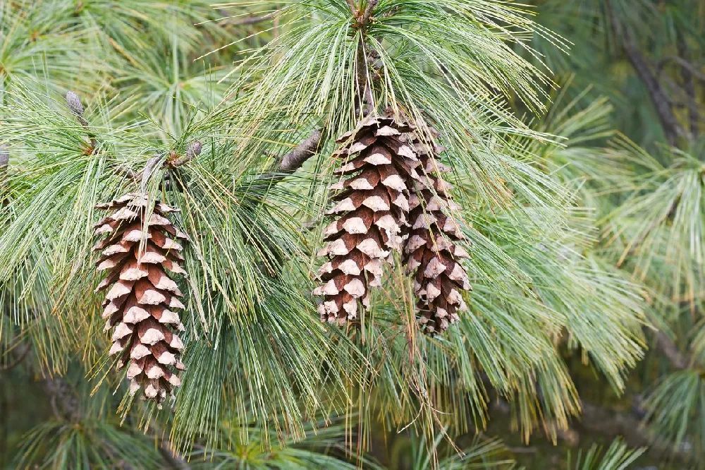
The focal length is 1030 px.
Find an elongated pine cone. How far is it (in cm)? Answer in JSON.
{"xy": [365, 214], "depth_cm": 73.2}
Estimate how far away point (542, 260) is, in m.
1.004
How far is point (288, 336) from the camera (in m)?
0.842
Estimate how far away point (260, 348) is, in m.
0.839
